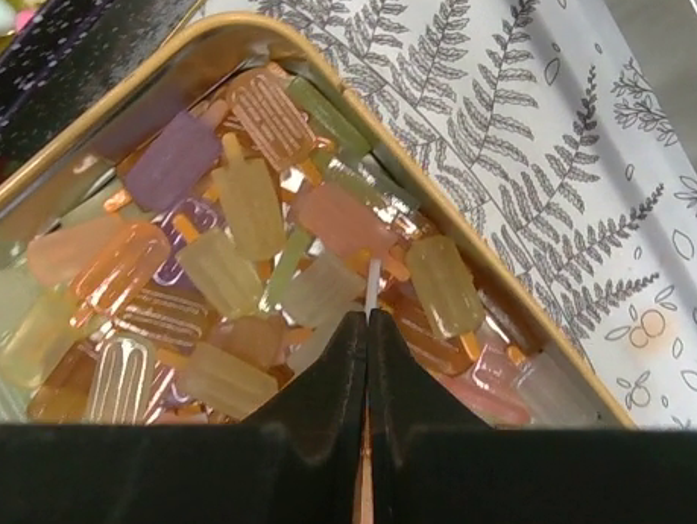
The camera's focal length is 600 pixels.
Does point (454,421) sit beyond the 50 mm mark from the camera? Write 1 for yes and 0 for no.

1

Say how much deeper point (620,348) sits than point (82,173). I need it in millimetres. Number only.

29

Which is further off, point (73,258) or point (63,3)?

point (73,258)

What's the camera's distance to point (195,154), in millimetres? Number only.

164

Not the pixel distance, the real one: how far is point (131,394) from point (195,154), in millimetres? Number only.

68

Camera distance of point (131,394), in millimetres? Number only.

168

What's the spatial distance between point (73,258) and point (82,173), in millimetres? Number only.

24

